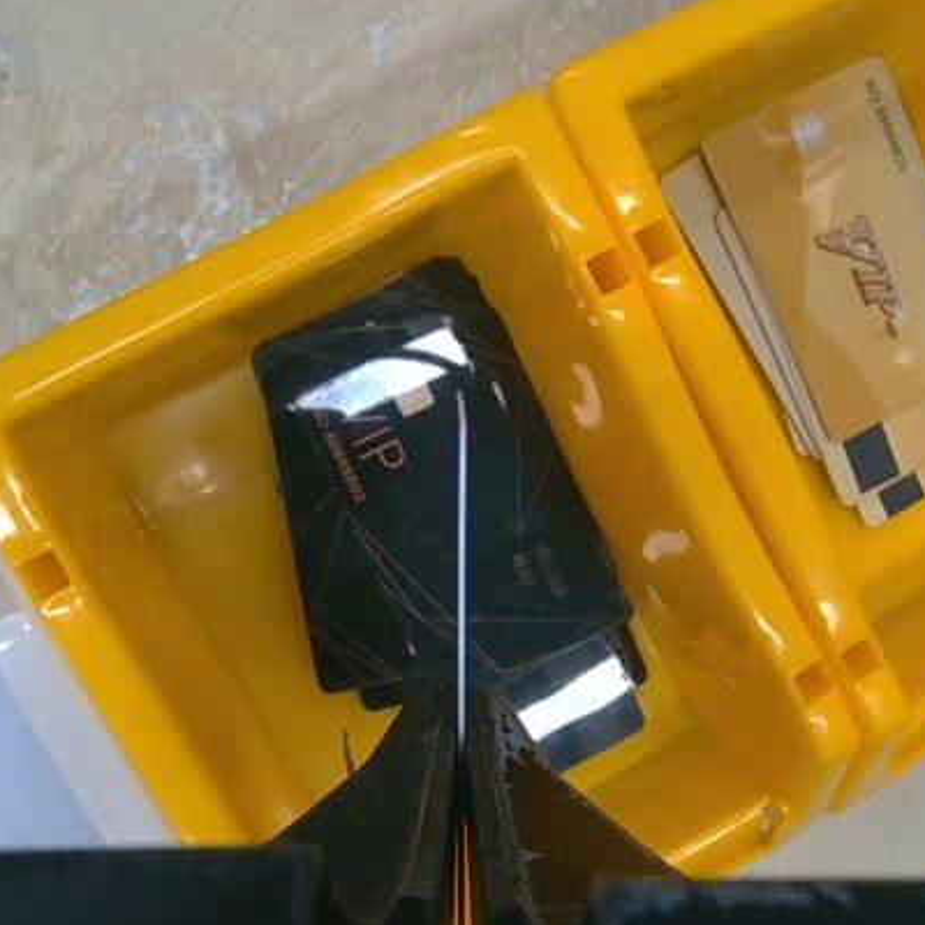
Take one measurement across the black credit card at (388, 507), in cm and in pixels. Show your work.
Physical span ≈ 6.8 cm
Edge pixels: (294, 551), (549, 434)
Span in the image = √((549 − 294)² + (551 − 434)²) = 281 px
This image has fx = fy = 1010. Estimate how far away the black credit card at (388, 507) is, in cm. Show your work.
Distance from the camera = focal length × physical span / span in the image = 1010 × 6.8 / 281 = 24.4 cm
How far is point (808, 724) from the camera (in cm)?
19.4
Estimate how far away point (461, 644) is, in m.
0.244
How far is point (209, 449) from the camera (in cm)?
24.2
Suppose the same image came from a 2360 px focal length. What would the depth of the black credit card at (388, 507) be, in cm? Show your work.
Distance from the camera = focal length × physical span / span in the image = 2360 × 6.8 / 281 = 57.1 cm
